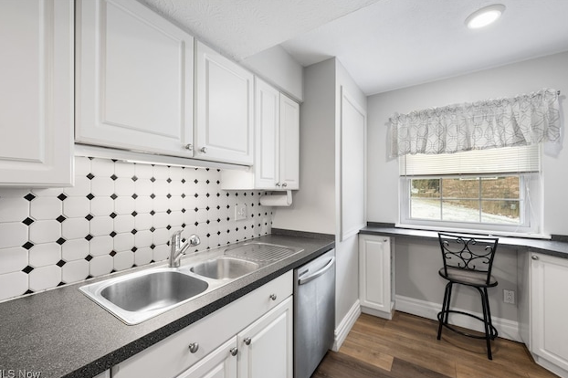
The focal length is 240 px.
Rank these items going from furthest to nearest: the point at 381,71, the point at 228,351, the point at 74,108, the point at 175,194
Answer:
the point at 381,71 > the point at 175,194 > the point at 228,351 > the point at 74,108

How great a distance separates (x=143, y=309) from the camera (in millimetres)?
1256

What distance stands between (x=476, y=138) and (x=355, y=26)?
1.65m

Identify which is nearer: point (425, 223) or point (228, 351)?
point (228, 351)

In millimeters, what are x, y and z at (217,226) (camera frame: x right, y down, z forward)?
(-509, 293, 1870)

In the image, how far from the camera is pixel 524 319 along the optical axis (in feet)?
6.89

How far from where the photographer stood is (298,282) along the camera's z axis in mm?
1548

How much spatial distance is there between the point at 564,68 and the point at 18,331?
3792mm

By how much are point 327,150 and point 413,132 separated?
1221 mm

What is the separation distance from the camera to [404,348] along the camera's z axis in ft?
6.85

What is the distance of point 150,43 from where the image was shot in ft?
3.64

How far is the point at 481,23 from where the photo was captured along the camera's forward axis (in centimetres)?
172

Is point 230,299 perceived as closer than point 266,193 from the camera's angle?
Yes

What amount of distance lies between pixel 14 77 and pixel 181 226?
1.06 metres

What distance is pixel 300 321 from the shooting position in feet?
5.19

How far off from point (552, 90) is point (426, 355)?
8.11ft

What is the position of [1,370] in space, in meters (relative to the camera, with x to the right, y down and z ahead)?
(-0.69, 0.44, 0.59)

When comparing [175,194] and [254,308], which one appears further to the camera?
[175,194]

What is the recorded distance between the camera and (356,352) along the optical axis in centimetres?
204

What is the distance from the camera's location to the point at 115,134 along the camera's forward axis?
99 cm

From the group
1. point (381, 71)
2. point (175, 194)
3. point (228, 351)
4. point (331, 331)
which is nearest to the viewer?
point (228, 351)

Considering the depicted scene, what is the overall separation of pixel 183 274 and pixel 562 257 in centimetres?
253

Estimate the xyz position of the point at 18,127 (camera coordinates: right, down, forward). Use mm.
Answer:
(-808, -187, 740)
